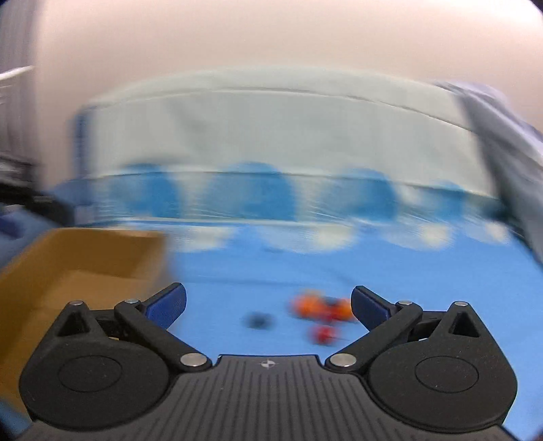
Query: Could you estimate how much farther pixel (379, 37) is from the camera than the box seen at (85, 258) (mm)? A rough figure will do. Number only.
Result: 206
Query: does pixel (474, 234) exceed 360 mm in distance from the camera
Answer yes or no.
Result: yes
Query: Distance of the dark fruit seen at (258, 319) from the lens (mm)? A rough figure will do. Number only.
Result: 387
Query: Checking: how far is the red fruit seen at (324, 334) from my camera right now (mm)? A rough figure will do. Number only.
Result: 331
Query: how far away is pixel (155, 308) from the camera in this shot
I need it in mm. A rough figure will do. Number only.
Result: 97
Query: How far does the camera sit from pixel (440, 130) (mm)? A rough figure will do. Number only.
Result: 601
Query: what is distance of pixel (370, 36) to the camera
I need it in mm. A rough figure will do. Number only.
Result: 617
Query: What's the range from the camera to pixel (457, 269) (mm)? A rough figure will do. Number only.
Result: 460
